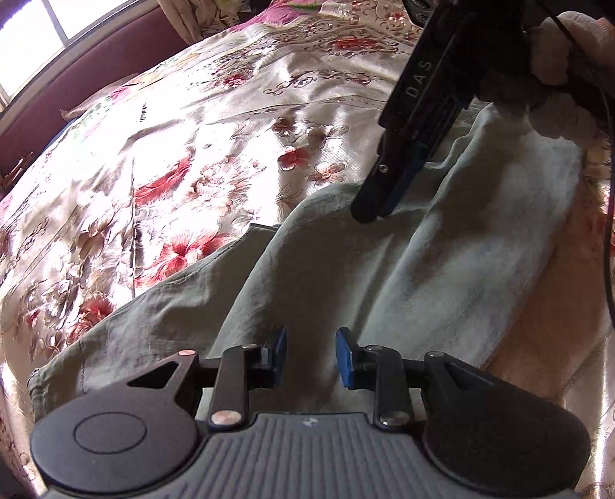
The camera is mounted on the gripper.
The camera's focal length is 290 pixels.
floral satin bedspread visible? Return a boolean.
True

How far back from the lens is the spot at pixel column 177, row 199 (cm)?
29.6 centimetres

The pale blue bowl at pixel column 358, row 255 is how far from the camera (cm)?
This image doesn't seem to have a pale blue bowl in it.

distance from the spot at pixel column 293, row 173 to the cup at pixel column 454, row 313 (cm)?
I can't see the cup here.

